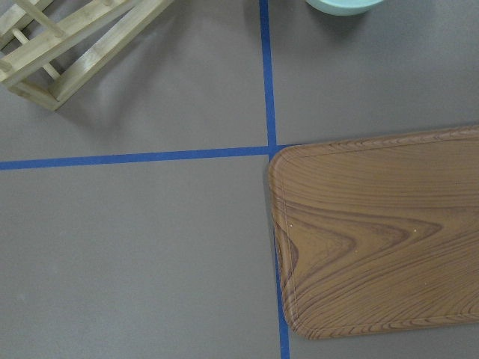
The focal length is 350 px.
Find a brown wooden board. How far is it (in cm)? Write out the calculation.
Pixel: (376, 215)
Edges: (372, 138), (392, 330)
Span in pixels = √((392 − 372)² + (330 − 138)²) = 193 px
Physical span ≈ 21.3 cm
Distance from the camera = focal length × physical span ÷ span in pixels = 350 × 21.3 ÷ 193 = 38.6 cm
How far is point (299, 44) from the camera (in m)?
0.41
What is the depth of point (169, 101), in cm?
41.0
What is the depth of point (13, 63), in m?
0.32
